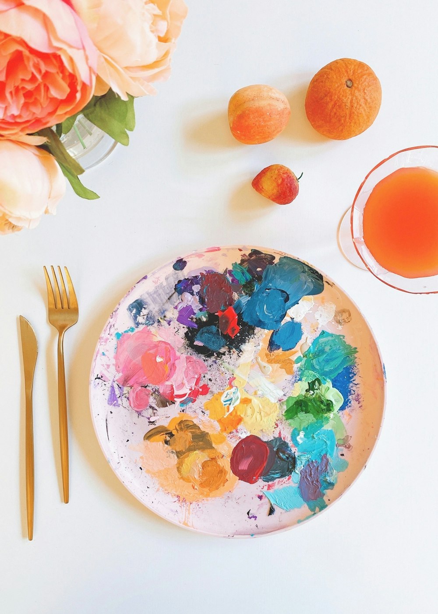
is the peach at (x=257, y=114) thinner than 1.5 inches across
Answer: No.
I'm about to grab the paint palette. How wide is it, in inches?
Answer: 10.0
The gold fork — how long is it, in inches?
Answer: 8.1
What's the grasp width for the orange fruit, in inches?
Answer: 2.7
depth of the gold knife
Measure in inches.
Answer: 20.0
